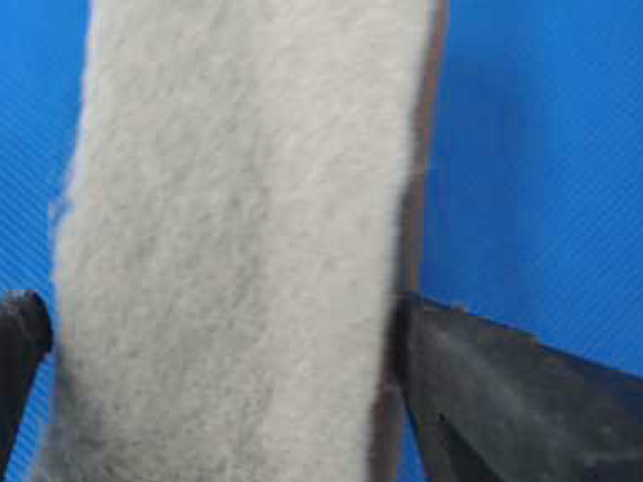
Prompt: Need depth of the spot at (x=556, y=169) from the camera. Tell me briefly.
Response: I'd say 0.205 metres.

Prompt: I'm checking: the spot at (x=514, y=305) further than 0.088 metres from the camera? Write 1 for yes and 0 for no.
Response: 1

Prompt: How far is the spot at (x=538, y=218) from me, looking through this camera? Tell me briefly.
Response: The camera is 0.203 metres from the spot at (x=538, y=218).

